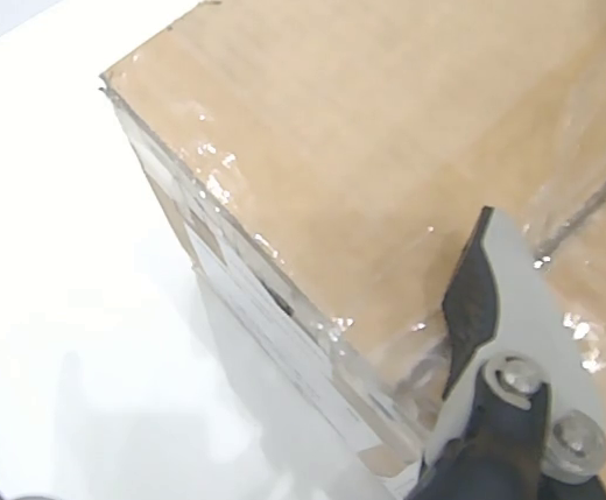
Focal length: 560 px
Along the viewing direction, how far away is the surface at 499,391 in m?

~0.091 m.

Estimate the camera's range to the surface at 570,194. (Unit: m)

~0.142 m.

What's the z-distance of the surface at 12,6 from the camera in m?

~1.212 m.

